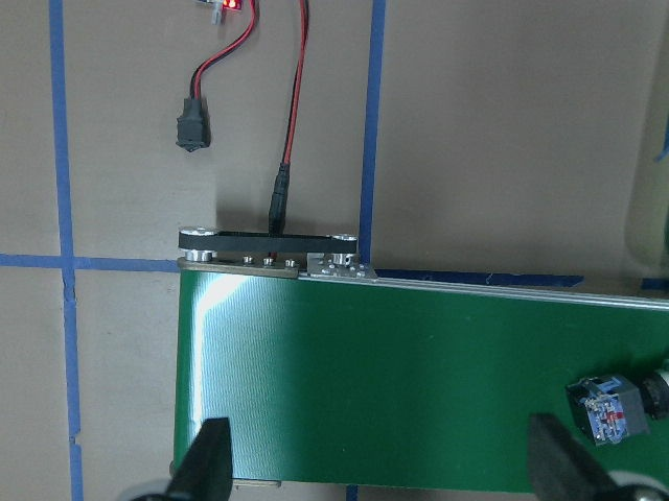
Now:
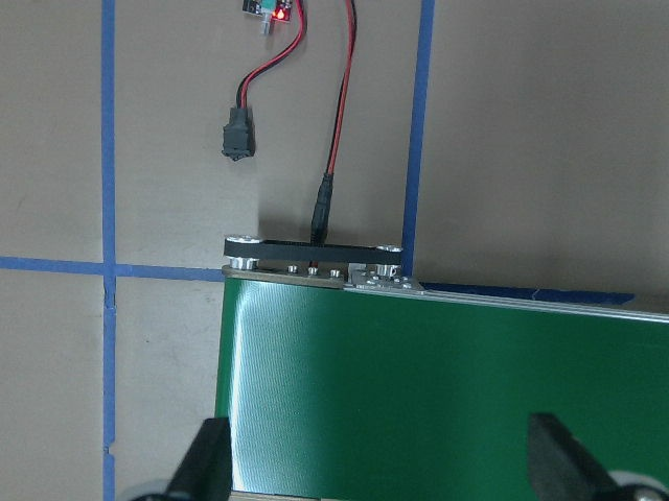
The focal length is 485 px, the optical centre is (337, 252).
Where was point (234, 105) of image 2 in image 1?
[188, 96]
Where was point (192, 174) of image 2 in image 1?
[148, 166]
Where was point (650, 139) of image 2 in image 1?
[597, 126]
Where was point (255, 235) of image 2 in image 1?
[212, 226]
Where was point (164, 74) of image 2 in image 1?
[116, 65]
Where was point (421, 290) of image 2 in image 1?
[374, 278]
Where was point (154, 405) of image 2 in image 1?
[118, 395]
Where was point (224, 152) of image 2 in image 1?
[179, 144]
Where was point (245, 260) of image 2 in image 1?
[200, 252]
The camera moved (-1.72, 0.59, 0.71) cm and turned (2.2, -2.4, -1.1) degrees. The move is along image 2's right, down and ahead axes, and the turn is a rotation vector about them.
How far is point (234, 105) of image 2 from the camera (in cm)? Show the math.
Same point in image 1: (188, 96)
Lens distortion: small
With the camera's turn undone = (188, 96) rotated by (-2.2, 2.4, 1.1) degrees = (214, 115)
Shift in x = 214 - 234 = -20 px
Pixels from centre = 214 - 337 = -123 px
Depth = (focal length · move right - pixels from centre · move ahead) / shift = (485 · (-1.72) - (-123) · 0.71) / (-20) = (-834.2 - (-87.33)) / (-20) = -746.87 / (-20) = 37.3 cm
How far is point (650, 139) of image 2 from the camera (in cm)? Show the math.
Same point in image 1: (597, 126)
Lens distortion: small
With the camera's turn undone = (597, 126) rotated by (-2.2, 2.4, 1.1) degrees = (623, 148)
Shift in x = 623 - 650 = -27 px
Pixels from centre = 623 - 337 = 286 px
Depth = (focal length · move right - pixels from centre · move ahead) / shift = (485 · (-1.72) - 286 · 0.71) / (-27) = (-834.2 - 203.06) / (-27) = -1037.26 / (-27) = 38.4 cm
